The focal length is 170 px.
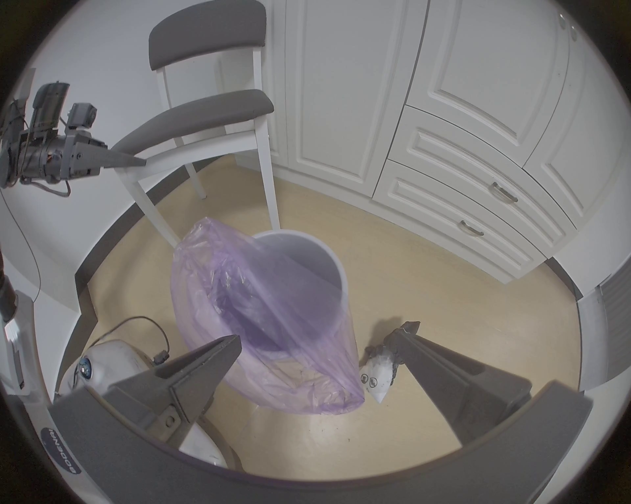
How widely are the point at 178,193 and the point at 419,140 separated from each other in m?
1.12

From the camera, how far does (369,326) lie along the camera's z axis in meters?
0.46

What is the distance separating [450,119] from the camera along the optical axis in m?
0.31

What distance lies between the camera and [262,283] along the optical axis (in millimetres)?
218

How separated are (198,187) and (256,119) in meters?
0.61

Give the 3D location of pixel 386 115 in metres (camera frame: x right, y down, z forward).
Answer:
(0.208, -0.399, 0.395)

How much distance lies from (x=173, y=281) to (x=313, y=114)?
62.6 cm

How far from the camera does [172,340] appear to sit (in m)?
0.38

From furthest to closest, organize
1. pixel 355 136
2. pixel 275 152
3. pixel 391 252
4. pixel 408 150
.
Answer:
pixel 275 152 → pixel 391 252 → pixel 355 136 → pixel 408 150

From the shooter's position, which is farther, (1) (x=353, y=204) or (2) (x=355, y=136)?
(1) (x=353, y=204)

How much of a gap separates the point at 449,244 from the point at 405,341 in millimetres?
740

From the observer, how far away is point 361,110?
0.41 m

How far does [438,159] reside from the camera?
1.330 feet

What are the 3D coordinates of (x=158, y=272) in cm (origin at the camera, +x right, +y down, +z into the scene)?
(-58.8, 7.6, 49.6)

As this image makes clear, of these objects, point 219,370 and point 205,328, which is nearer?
point 219,370

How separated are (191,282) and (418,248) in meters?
0.73

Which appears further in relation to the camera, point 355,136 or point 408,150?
point 355,136

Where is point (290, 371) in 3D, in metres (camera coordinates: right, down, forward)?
(-0.033, 0.156, 0.195)

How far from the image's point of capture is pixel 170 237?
417 mm

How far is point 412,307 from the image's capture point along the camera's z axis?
498 millimetres

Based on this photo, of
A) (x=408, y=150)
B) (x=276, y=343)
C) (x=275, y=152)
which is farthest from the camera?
(x=275, y=152)

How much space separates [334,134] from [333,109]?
0.281 feet

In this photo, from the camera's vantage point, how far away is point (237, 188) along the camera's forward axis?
77.8cm
